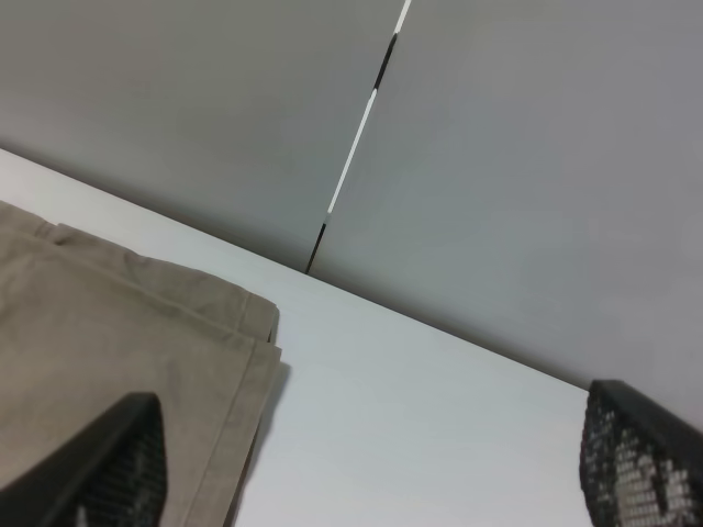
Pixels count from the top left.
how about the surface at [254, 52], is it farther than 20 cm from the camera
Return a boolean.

True

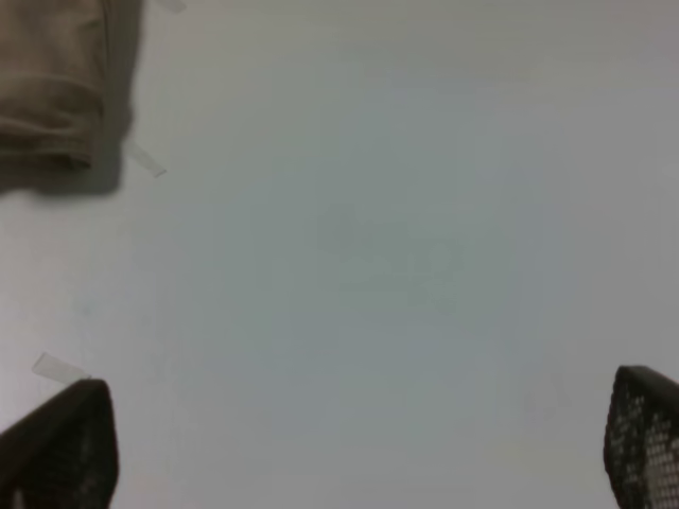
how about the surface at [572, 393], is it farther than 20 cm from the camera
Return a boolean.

True

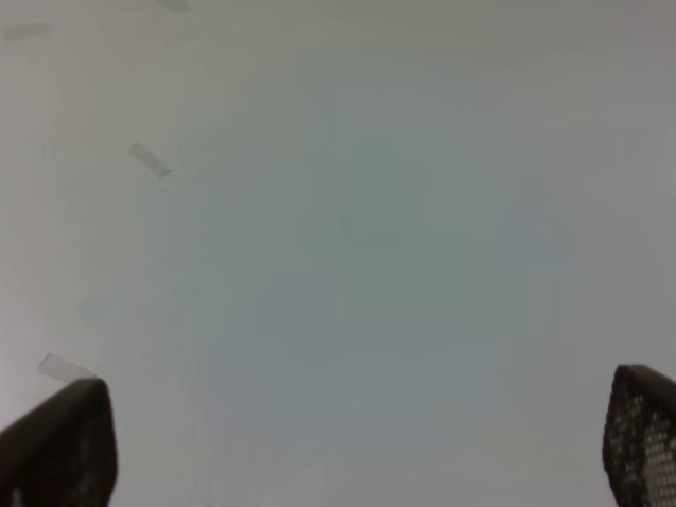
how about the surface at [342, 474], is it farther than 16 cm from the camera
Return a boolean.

True

